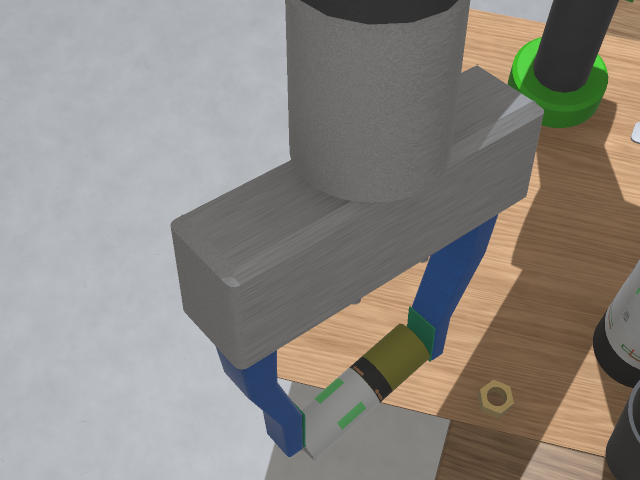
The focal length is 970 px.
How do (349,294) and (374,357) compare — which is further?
(374,357)

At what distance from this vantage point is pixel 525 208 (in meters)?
0.900

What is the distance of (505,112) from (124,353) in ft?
5.103

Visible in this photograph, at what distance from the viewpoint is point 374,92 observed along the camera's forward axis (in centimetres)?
28.3

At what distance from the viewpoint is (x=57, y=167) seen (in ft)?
6.620

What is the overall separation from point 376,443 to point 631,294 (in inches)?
42.06

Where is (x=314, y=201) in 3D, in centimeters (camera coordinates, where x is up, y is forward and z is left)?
(1.3, 31.9, 0.2)

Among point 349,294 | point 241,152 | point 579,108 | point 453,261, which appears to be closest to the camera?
point 349,294

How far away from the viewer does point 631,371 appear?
31.21 inches

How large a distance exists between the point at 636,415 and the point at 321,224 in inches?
21.55

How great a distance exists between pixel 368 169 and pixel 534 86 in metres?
0.660

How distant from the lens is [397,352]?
42.9 cm

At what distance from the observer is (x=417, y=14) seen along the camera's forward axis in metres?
0.267

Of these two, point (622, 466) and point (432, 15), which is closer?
point (432, 15)

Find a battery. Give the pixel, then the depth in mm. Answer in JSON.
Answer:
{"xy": [361, 388], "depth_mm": 424}

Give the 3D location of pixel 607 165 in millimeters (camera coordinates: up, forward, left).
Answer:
(71, 923, -275)

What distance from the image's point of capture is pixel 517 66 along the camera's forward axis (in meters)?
0.935

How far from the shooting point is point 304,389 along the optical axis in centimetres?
179.0
